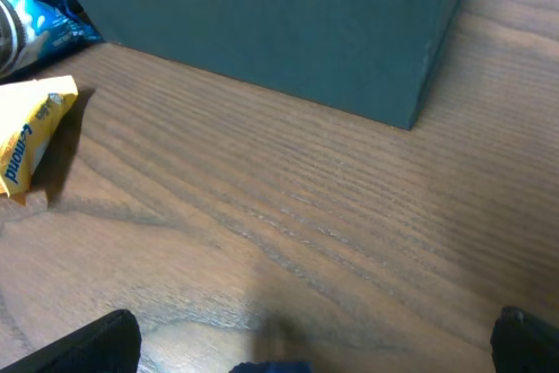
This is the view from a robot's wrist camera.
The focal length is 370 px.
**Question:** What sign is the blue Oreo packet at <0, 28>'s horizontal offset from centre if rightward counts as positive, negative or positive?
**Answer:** negative

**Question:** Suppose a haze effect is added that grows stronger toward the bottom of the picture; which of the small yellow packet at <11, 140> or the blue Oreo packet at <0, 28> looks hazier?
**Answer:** the small yellow packet

